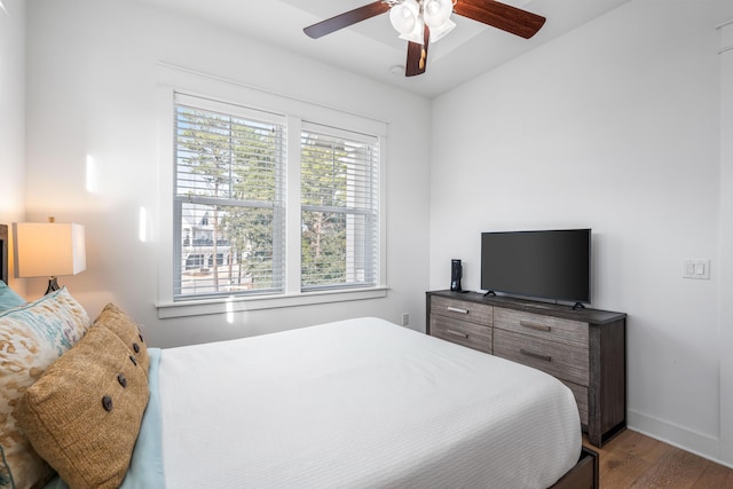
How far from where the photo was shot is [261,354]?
1.74 meters

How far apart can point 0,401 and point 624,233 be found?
3.06 metres

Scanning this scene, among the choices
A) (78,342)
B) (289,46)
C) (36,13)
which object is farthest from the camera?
(289,46)

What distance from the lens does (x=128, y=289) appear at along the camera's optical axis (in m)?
2.30

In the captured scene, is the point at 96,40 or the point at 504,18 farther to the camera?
the point at 96,40

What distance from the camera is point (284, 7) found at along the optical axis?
7.77 ft

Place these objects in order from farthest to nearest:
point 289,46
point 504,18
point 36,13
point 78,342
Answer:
1. point 289,46
2. point 36,13
3. point 504,18
4. point 78,342

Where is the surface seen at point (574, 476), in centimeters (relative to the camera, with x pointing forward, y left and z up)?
(130, -79, -88)

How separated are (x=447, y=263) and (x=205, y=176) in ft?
8.06

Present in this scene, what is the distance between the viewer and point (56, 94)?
6.93 ft

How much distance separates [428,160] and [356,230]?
4.02 feet

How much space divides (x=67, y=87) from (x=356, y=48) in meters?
2.04

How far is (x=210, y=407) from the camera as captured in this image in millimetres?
1194

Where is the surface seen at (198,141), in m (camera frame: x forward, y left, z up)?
(2.57, 1.26, 0.77)

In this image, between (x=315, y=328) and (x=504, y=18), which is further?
(x=315, y=328)

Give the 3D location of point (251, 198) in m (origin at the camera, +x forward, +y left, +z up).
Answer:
(2.79, 0.94, 0.37)

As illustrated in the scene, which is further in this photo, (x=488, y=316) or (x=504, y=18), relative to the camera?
(x=488, y=316)

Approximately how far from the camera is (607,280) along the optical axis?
95.9 inches

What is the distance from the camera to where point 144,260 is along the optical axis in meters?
2.34

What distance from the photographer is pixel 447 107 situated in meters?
3.72

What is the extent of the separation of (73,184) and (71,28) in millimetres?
986

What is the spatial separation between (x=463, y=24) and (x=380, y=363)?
8.75 ft

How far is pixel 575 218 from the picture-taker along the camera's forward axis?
263 centimetres
